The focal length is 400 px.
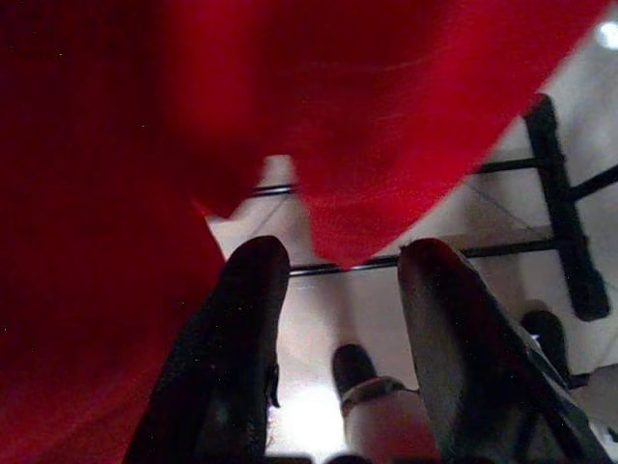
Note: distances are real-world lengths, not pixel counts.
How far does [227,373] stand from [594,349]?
28.93 inches

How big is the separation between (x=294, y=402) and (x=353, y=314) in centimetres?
16.2

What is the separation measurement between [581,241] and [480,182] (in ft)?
0.590

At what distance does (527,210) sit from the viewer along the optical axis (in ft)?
2.170

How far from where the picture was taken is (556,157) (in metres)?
0.662

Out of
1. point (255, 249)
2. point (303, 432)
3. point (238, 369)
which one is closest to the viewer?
point (238, 369)

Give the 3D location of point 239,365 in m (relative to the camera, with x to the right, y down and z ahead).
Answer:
(-0.011, 0.021, 0.062)

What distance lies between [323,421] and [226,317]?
0.603 metres

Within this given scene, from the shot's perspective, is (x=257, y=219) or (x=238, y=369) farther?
(x=257, y=219)

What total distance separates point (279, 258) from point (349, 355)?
53.3cm

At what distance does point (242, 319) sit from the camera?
68 mm

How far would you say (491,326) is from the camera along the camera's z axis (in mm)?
67

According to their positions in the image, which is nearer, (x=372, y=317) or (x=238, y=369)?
(x=238, y=369)

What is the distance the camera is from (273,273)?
85 millimetres

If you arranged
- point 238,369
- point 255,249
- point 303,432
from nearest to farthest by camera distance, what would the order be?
point 238,369 → point 255,249 → point 303,432

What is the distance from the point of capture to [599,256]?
0.638 metres

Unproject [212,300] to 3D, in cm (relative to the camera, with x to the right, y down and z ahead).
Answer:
(-1.8, 1.3, 7.2)

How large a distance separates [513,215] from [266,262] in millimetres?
668

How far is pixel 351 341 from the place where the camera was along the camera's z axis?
0.620 meters

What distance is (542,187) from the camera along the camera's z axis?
66.7 centimetres

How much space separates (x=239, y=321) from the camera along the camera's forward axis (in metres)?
0.068

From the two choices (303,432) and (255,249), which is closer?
(255,249)

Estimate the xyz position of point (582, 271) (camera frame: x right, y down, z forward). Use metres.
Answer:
(0.427, 0.065, 0.626)
